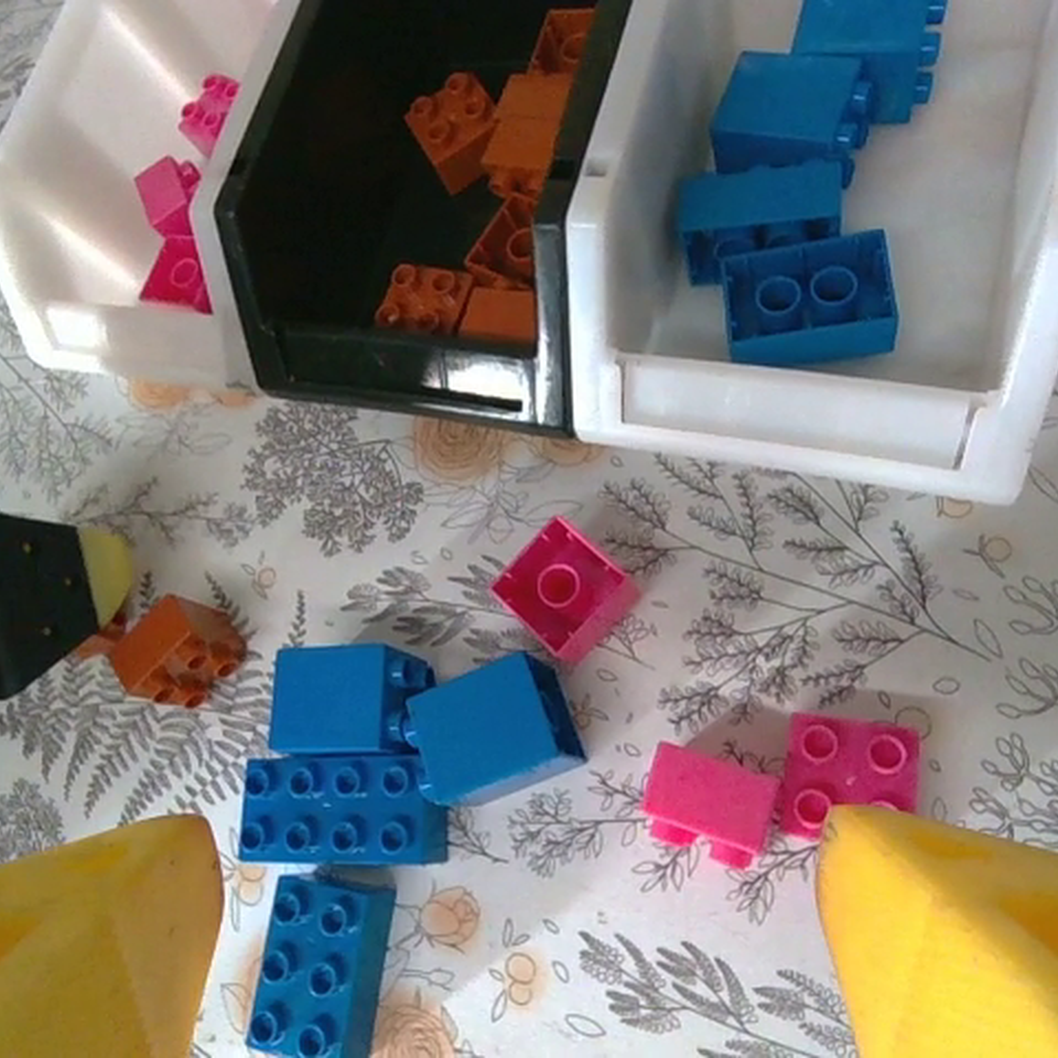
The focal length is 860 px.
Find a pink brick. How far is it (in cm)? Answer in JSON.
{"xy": [563, 589], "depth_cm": 25.8}
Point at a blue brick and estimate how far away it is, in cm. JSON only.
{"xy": [329, 935], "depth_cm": 24.6}
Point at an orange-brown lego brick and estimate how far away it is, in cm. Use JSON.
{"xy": [186, 644], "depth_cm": 28.7}
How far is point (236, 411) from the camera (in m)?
0.35
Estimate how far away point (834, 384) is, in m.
0.22
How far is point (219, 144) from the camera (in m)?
0.28
